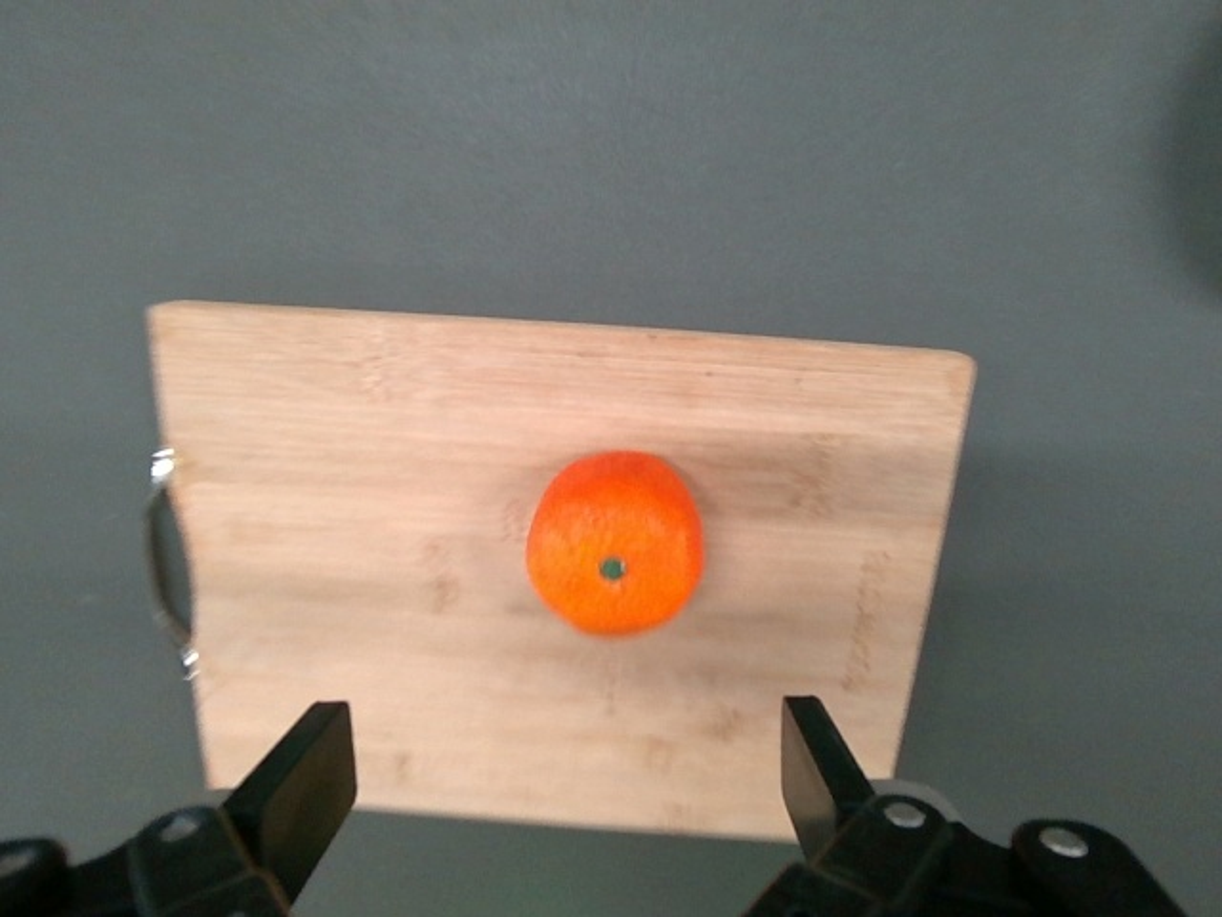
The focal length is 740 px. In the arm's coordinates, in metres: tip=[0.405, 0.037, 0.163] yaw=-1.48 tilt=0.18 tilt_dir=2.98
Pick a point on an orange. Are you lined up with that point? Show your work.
Orange: at (617, 535)
Spot straight below the gripper: (598, 577)
Offset right in the picture ≈ 0.007 m
Offset up in the picture ≈ 0.014 m
Picture right, in the arm's axes = (cos(yaw), sin(yaw)) = (cos(-1.48), sin(-1.48)) = (0.091, -0.996)
Picture up, in the arm's axes = (-sin(yaw), cos(yaw)) = (0.996, 0.091)
Move = offset right × picture right + offset up × picture up = 0.007 × (0.091, -0.996) + 0.014 × (0.996, 0.091) = (0.015, -0.006) m
New position = tip + move = (0.405, 0.037) + (0.015, -0.006) = (0.420, 0.031) m
Distance to move = √(0.015² + (-0.006)²) = 0.016 m
Lined up (within 0.02 m)? 0.016 < 0.02, so yes
